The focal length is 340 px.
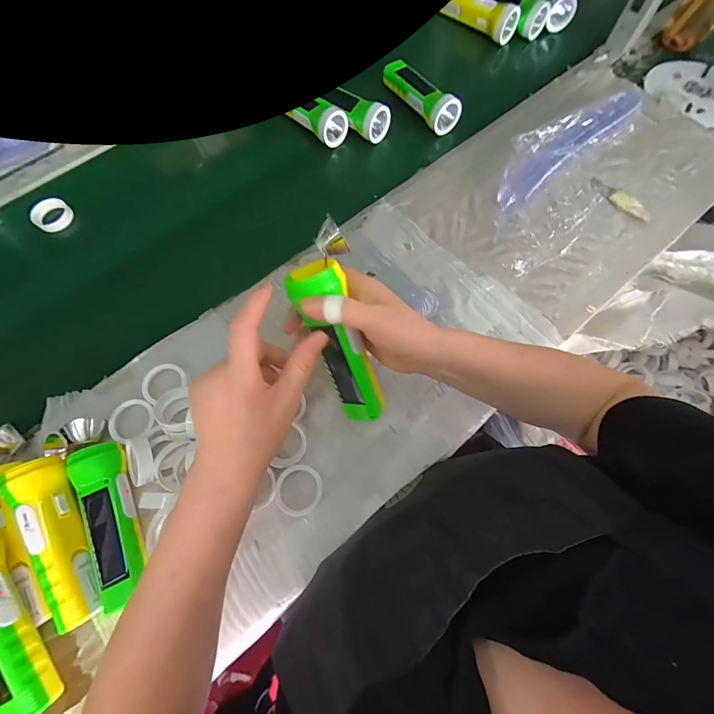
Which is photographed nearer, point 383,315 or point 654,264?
point 383,315

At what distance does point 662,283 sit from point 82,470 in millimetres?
837

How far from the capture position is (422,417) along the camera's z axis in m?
0.407

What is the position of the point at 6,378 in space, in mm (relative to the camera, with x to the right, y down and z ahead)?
(-482, 29, 464)

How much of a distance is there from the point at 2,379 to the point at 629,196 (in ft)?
2.962

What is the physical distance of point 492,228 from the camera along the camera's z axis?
1.562ft

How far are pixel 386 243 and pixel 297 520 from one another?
0.374 m

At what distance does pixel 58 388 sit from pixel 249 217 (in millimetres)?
395

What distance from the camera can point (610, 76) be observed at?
0.500 meters

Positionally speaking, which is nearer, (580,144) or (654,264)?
(580,144)

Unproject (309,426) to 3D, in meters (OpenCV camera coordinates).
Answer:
(-0.057, 0.084, 0.406)

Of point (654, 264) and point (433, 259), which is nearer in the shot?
point (433, 259)

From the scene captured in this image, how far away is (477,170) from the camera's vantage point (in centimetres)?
50.1

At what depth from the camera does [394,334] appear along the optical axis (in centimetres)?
27.7

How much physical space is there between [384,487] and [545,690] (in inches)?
9.41

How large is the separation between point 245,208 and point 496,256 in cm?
41.4

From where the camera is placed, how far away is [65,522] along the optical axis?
335 millimetres

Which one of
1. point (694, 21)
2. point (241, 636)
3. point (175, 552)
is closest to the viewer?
point (175, 552)

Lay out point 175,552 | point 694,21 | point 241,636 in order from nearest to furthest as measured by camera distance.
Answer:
point 175,552 → point 241,636 → point 694,21

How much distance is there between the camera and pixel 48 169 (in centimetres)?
50.5

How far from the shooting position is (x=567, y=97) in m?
0.503

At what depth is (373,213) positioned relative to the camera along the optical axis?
494mm

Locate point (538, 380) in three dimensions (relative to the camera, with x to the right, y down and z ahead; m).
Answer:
(0.166, 0.022, 0.309)
